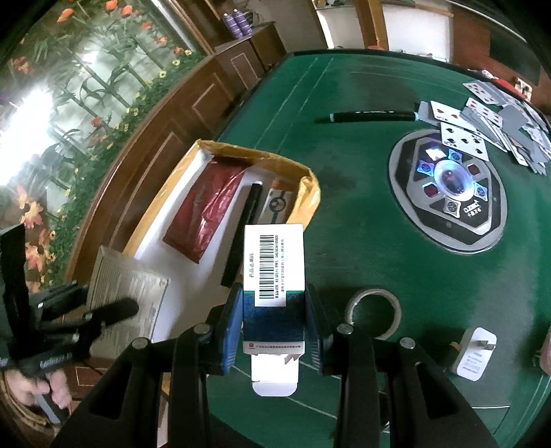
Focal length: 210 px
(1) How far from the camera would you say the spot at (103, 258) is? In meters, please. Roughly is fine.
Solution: approximately 0.13 m
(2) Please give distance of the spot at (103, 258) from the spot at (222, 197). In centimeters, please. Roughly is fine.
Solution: approximately 18 cm
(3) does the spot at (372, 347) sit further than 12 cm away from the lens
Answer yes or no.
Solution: no
